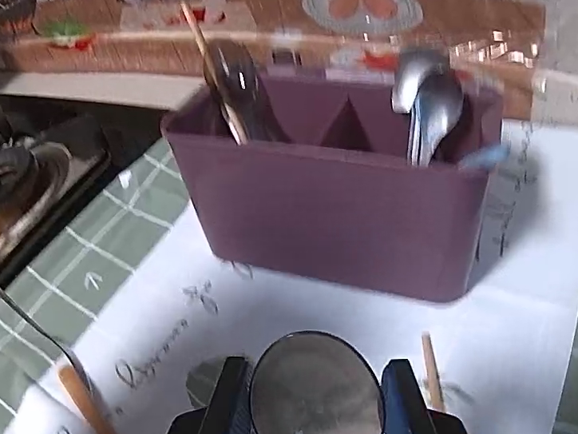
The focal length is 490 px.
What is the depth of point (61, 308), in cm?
32.5
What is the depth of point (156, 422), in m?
0.264
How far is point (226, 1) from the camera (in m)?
0.468
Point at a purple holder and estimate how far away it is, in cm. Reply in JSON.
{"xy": [334, 205], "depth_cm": 26.4}
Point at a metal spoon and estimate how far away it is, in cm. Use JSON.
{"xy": [311, 429], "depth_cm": 11.8}
